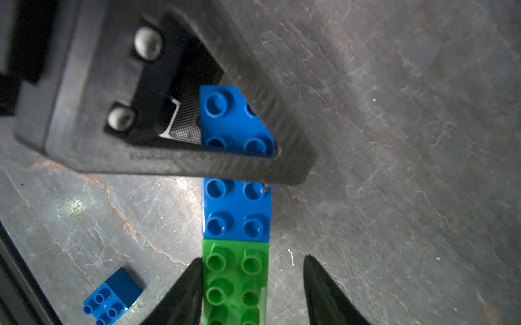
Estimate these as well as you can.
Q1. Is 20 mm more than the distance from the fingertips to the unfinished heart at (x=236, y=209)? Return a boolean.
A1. false

